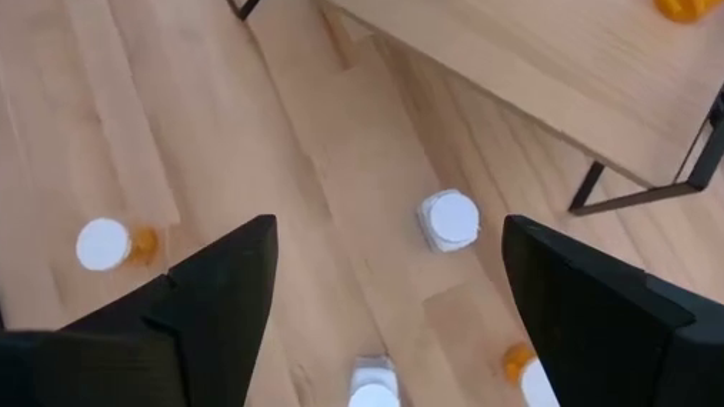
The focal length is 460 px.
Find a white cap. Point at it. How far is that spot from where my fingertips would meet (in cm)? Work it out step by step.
Where the fingertips would meet: at (396, 231), depth ≈ 10.9 cm
White cap: at (103, 242), depth ≈ 39.1 cm
Ahead = object depth − fingertip depth = 39.1 − 10.9 = 28.2 cm
Right of the fingertips ≈ -22.1 cm
Down from the fingertips ≈ 5.8 cm
Total distance = √(ahead² + right² + down²) = √(28.2² + (-22.1)² + 5.8²) = 36.3 cm
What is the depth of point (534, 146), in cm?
46.3
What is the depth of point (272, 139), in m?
0.48
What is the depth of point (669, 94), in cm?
31.8
